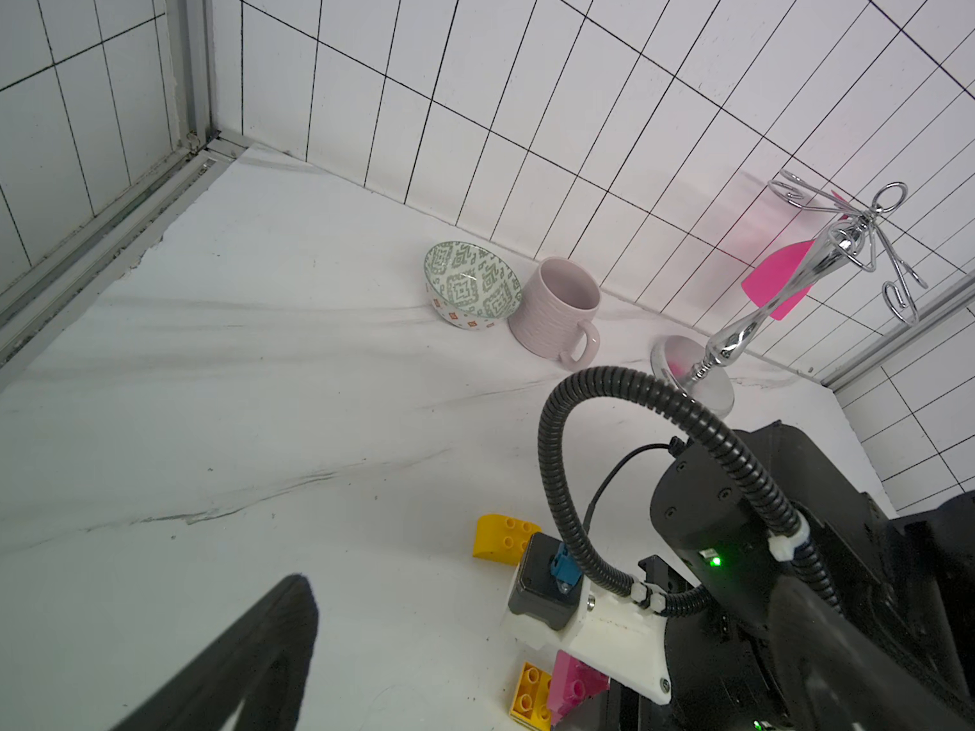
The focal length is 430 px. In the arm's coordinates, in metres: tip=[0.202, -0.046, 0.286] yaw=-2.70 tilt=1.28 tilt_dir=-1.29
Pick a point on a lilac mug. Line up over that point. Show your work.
Lilac mug: pixel (552, 318)
Spot straight below the gripper: (337, 730)
Error right in the image ≈ 0.119 m
Error up in the image ≈ 0.351 m
Image right, in the arm's axes = (cos(yaw), sin(yaw)) = (cos(-2.70), sin(-2.70)) = (-0.904, -0.427)
Image up, in the arm's axes = (-sin(yaw), cos(yaw)) = (0.427, -0.904)
Move = error right × image right + error up × image up = 0.119 × (-0.904, -0.427) + 0.351 × (0.427, -0.904) = (0.042, -0.368) m
Target = tip + move = (0.202, -0.046) + (0.042, -0.368) = (0.244, -0.414) m
Length of the move = √(0.042² + (-0.368)²) = 0.370 m
Lined up before the move (within 0.02 m)? 0.370 ≥ 0.02, so no
